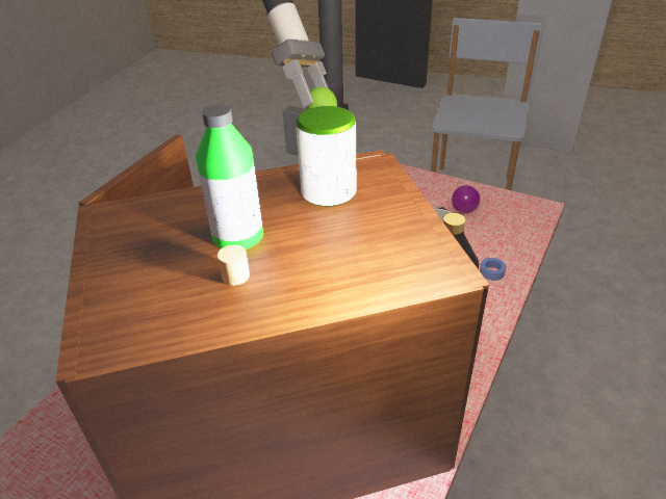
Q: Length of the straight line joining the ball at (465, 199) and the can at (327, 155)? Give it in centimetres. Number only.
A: 68.7
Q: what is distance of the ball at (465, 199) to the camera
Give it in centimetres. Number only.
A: 129.8
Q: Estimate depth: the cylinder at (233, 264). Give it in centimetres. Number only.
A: 60.6
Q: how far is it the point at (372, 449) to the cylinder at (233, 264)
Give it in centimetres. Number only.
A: 32.3
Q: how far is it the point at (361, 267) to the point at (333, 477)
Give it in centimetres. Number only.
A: 31.1
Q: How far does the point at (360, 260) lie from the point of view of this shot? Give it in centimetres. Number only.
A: 65.1
